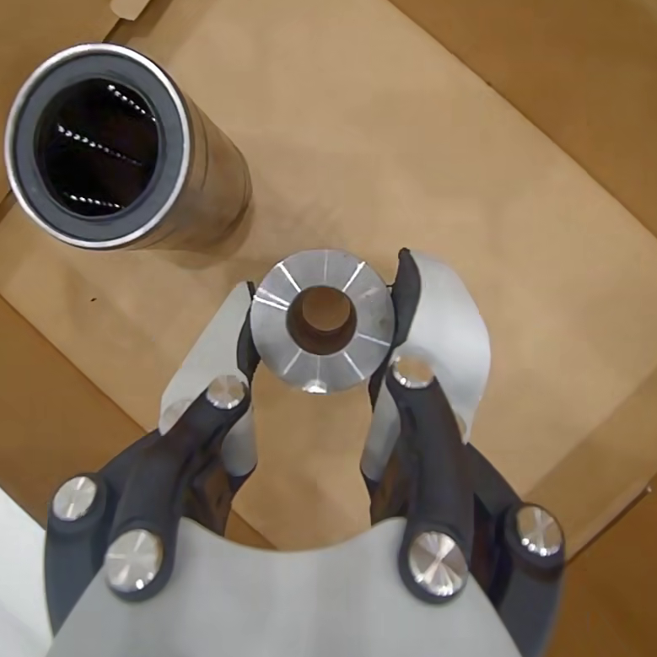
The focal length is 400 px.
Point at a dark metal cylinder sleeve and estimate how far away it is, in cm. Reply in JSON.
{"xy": [112, 160], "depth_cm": 11.5}
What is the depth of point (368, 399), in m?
0.164
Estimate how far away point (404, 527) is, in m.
0.062
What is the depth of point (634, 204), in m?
0.136
